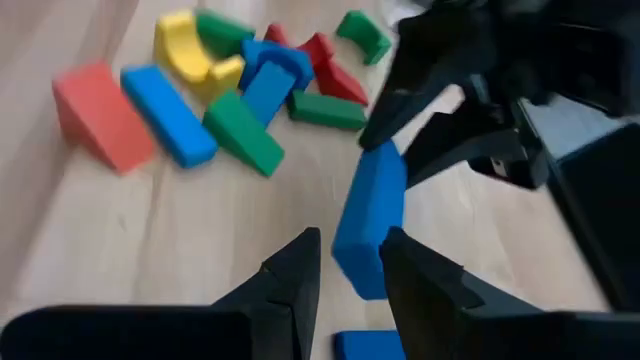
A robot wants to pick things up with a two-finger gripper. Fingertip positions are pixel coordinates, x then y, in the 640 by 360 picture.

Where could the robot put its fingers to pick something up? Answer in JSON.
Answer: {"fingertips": [[69, 155], [144, 109]]}

